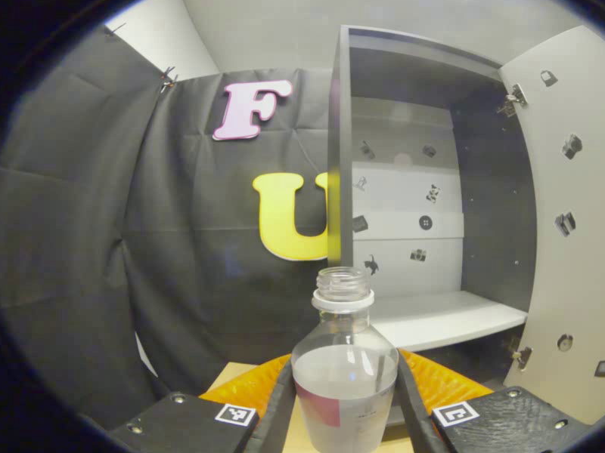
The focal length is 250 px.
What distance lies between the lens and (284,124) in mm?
860

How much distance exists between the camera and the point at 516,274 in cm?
34.5

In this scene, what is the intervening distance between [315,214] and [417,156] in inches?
14.81

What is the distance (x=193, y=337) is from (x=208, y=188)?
0.608 m

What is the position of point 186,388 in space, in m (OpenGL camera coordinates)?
(-0.539, -0.751, -0.710)

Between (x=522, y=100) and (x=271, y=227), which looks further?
(x=271, y=227)

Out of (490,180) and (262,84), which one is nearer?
(490,180)

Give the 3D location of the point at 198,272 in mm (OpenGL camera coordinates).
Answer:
(-358, -172, -754)

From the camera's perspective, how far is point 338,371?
95 millimetres

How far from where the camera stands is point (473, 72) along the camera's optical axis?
0.328m

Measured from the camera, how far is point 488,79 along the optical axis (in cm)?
33.0

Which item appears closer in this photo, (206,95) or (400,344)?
(400,344)

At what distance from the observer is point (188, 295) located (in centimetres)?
74.5

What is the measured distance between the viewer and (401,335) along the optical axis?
34.1cm

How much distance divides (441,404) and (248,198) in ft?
2.600

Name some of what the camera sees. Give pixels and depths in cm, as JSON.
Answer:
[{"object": "uncapped bottle", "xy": [344, 380], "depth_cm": 9.2}]

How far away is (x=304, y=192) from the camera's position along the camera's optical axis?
79.3cm

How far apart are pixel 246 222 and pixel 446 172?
0.643 metres
